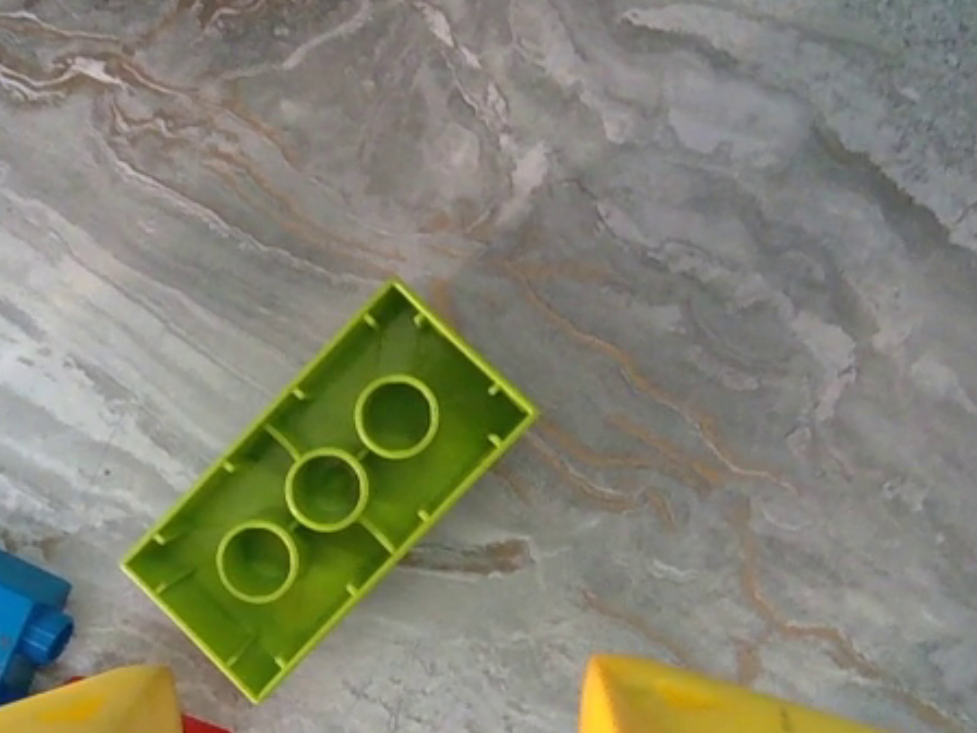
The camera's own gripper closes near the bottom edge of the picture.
approach-axis distance from the fingertips to the green brick at (328, 487) (inches):
1.9
the green brick at (328, 487) left-right offset from the jaws (inches; use signs: + is right):
-0.3
